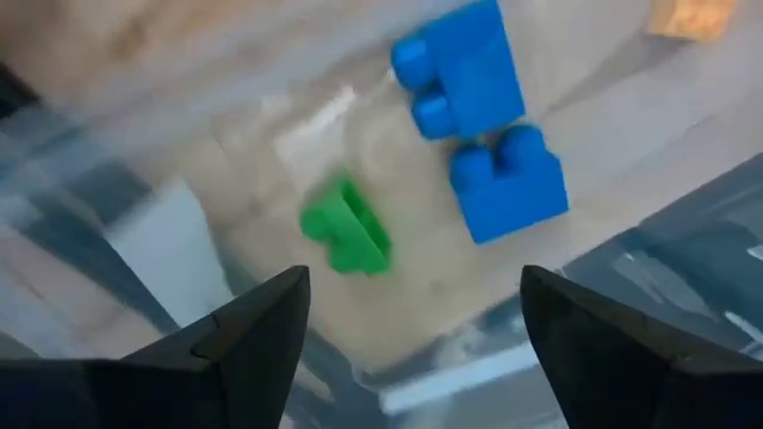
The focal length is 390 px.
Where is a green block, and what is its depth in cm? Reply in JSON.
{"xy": [340, 224], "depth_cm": 23.7}
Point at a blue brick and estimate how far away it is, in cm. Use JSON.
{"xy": [507, 182], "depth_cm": 23.9}
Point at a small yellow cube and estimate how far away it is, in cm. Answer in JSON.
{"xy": [693, 19], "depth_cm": 20.8}
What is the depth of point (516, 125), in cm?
24.5
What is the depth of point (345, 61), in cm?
22.6
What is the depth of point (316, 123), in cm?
24.3
